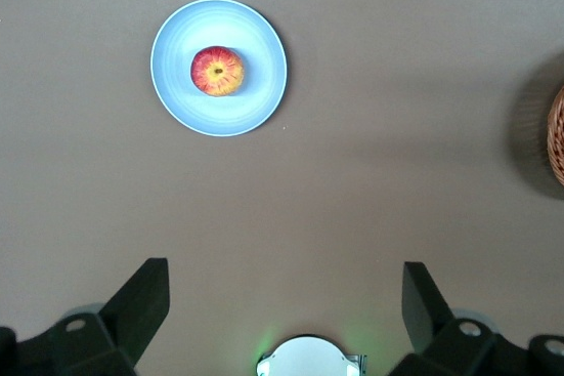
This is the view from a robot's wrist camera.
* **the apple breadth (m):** 0.071
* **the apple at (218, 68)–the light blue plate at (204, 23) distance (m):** 0.091
